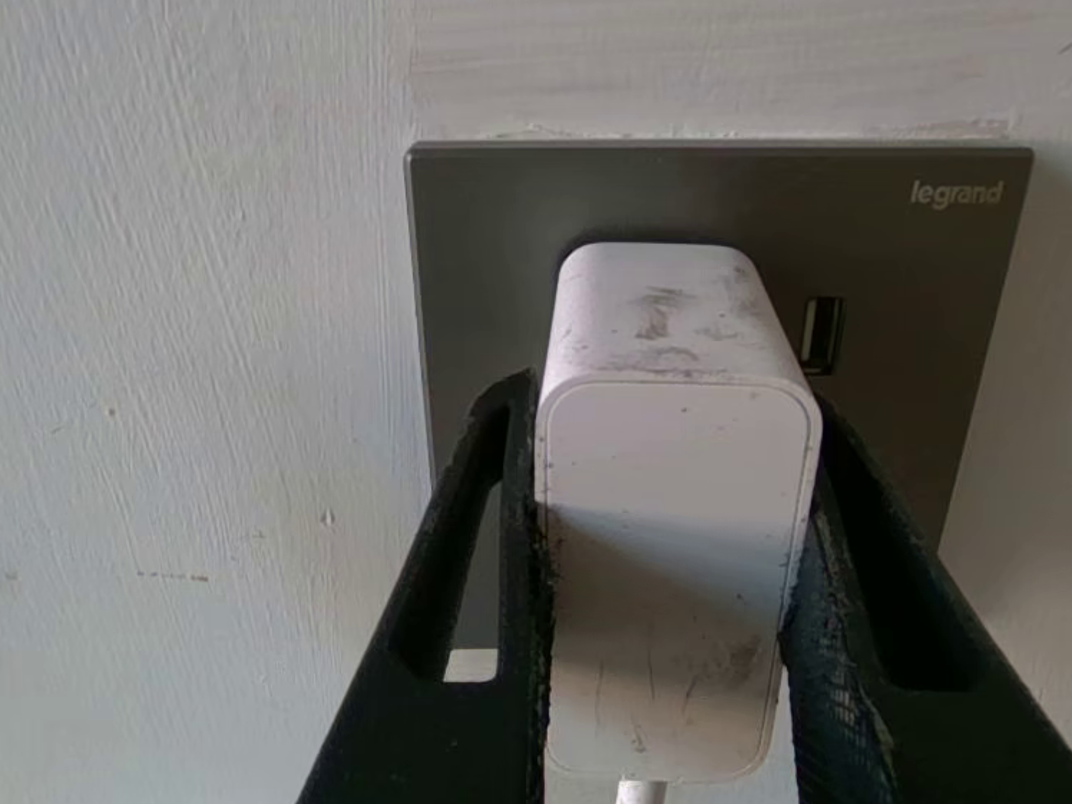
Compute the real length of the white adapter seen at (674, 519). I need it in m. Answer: 0.071 m
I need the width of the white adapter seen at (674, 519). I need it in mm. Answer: 28 mm
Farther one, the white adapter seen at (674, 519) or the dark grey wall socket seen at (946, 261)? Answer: the dark grey wall socket
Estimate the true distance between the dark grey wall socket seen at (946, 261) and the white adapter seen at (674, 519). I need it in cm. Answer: 6.8 cm
